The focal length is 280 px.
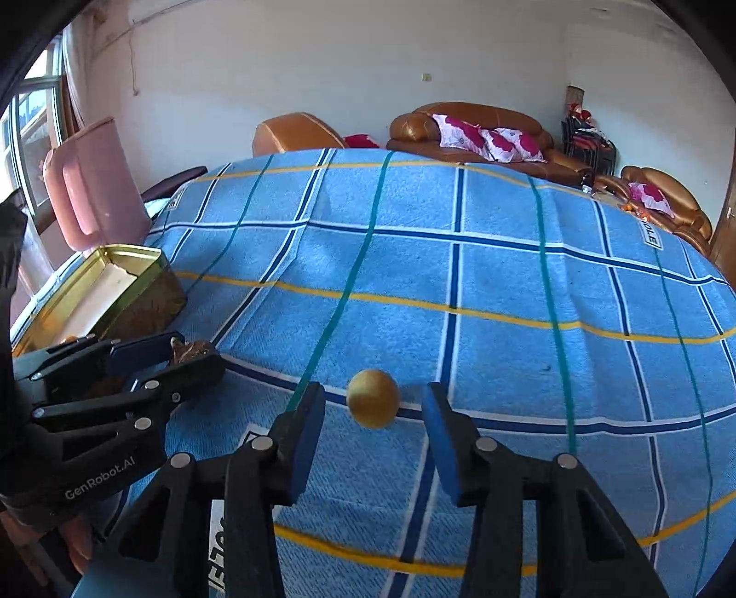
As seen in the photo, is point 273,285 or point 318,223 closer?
point 273,285

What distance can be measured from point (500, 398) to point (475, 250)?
131mm

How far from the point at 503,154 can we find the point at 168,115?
107.84 inches

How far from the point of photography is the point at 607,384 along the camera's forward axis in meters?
0.132

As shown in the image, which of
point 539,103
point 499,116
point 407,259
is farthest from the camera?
point 539,103

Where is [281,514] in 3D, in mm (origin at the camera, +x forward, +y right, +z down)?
(102, -41, 91)

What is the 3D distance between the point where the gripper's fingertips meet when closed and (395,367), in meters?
0.035

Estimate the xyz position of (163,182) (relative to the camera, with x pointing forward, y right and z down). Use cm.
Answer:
(150.6, -155.6, -99.9)

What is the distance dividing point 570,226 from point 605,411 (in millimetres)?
172

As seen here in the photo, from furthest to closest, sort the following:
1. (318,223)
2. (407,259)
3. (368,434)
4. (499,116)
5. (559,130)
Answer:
(559,130)
(499,116)
(318,223)
(407,259)
(368,434)

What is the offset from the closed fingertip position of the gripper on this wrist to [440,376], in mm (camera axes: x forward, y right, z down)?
(25, 38, -3)

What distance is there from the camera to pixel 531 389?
14.1 centimetres

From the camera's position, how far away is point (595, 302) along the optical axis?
177 mm

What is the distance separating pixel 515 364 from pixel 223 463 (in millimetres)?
158

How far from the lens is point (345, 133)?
2.086 m

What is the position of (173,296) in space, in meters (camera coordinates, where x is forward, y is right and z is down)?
(0.196, -0.167, -0.017)

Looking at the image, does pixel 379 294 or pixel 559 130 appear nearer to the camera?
pixel 379 294

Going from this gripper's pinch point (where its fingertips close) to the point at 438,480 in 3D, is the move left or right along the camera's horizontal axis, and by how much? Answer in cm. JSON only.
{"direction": "right", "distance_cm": 3.0}

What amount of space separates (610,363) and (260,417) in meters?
0.229

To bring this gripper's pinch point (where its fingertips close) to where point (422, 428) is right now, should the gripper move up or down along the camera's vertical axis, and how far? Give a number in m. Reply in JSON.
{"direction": "down", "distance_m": 0.020}

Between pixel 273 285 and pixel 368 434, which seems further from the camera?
pixel 273 285

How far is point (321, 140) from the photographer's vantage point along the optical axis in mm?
1013

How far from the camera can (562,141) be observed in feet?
8.891

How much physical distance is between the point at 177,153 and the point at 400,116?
6.396ft

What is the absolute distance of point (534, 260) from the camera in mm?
207

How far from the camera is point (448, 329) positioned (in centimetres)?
17.7

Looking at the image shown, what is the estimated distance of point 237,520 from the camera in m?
0.046
